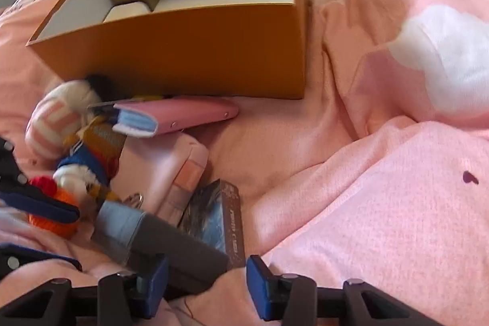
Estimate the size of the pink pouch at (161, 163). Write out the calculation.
True size ≈ 6.6 cm
Edge pixels: (142, 202), (177, 132)
Apparent size = √((177 − 142)² + (202 − 132)²) = 78 px
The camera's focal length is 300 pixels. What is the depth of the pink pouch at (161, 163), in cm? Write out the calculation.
Depth = focal length × true size / apparent size = 300 × 6.6 / 78 = 25.4 cm
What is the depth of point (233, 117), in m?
0.288
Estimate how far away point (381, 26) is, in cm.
22.8
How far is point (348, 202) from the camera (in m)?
0.167
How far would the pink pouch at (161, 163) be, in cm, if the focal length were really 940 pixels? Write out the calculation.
Depth = focal length × true size / apparent size = 940 × 6.6 / 78 = 79.5 cm
